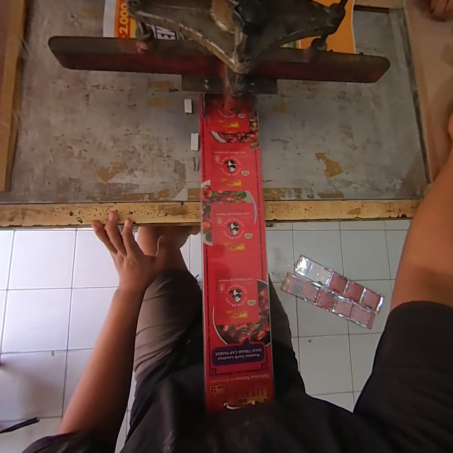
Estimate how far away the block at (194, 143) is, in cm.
37.4
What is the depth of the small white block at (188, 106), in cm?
38.3
